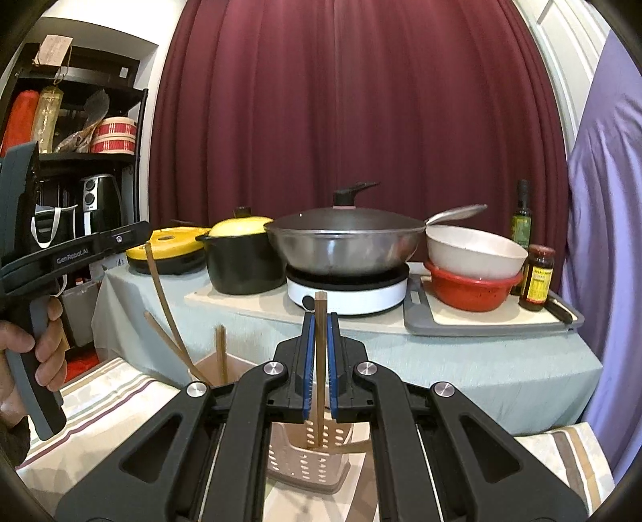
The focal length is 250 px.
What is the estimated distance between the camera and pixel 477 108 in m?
0.608

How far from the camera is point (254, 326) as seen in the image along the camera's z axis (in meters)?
0.462

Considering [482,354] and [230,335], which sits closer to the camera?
[482,354]

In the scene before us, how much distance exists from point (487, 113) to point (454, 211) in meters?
0.482

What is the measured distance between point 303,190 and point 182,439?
0.913 meters

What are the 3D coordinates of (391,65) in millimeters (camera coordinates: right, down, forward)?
(246, -680, 644)

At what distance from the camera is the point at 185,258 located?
654mm

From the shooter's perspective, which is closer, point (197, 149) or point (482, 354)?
point (482, 354)

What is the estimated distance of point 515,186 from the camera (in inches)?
24.72

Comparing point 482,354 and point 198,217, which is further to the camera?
point 198,217

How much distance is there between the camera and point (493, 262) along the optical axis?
1.121ft

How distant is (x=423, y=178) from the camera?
0.752m

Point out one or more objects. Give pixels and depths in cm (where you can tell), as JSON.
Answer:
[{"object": "pale cloth", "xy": [441, 361], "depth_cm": 33.5}, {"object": "wok", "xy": [344, 240], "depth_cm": 37.2}, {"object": "wooden chopstick", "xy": [319, 361]}, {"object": "striped cloth", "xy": [108, 397]}, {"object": "beige perforated holder", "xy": [309, 458], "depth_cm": 18.7}]

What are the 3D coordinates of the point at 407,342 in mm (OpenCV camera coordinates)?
(144, 140, 382)

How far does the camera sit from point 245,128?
0.902m

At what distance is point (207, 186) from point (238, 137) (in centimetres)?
26.4

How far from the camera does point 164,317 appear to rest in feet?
1.591

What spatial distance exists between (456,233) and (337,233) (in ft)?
1.091
